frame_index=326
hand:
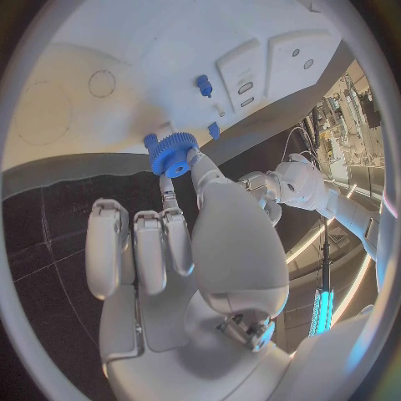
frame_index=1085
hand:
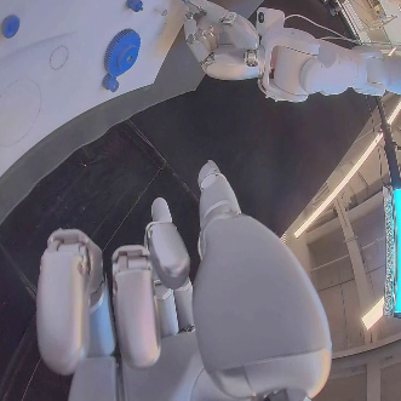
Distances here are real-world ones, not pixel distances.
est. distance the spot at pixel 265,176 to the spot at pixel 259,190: 98 mm
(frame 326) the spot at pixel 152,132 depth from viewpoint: 152 mm
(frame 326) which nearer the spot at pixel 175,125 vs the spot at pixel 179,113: The spot at pixel 179,113
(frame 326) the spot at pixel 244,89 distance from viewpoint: 121 mm
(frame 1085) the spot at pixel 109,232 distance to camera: 689 mm
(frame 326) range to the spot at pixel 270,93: 140 mm
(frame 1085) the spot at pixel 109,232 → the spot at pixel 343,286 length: 3059 mm
